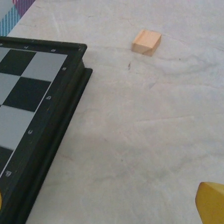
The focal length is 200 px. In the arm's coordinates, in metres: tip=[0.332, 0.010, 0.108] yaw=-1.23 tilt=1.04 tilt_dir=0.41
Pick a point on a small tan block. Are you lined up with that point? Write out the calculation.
Small tan block: pixel (146, 42)
Going straight down, the gripper lands at: (109, 218)
Error right in the picture ≈ 0.059 m
Error up in the picture ≈ 0.203 m
Picture right, in the arm's axes = (cos(yaw), sin(yaw)) = (cos(-1.23), sin(-1.23)) = (0.334, -0.942)
Picture up, in the arm's axes = (-sin(yaw), cos(yaw)) = (0.942, 0.334)
Move = error right · picture right + error up · picture up = 0.059 · (0.334, -0.942) + 0.203 · (0.942, 0.334) = (0.211, 0.012) m
Goal = tip + move = (0.332, 0.010) + (0.211, 0.012) = (0.543, 0.022) m
Distance to move = √(0.211² + 0.012²) = 0.211 m
Lined up (within 0.02 m)? 0.211 ≥ 0.02, so no
